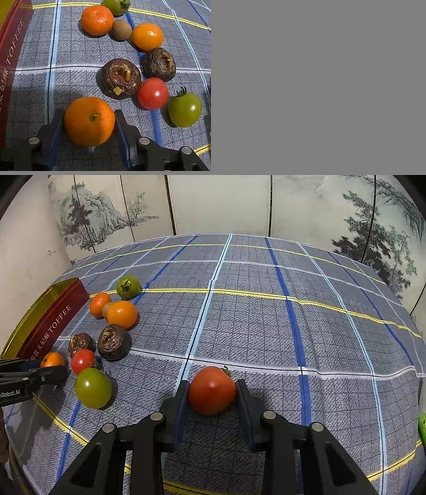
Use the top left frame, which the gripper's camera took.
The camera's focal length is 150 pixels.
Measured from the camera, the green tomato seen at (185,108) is 0.121 m away.
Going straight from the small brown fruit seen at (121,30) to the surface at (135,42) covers 0.021 m.
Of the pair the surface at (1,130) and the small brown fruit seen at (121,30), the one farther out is the small brown fruit seen at (121,30).
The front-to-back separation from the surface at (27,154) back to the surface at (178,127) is 0.084 m.
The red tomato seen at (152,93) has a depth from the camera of 0.125 m.
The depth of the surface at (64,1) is 0.187 m.
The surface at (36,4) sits 0.175 m from the camera.
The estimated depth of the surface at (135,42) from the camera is 0.164 m.
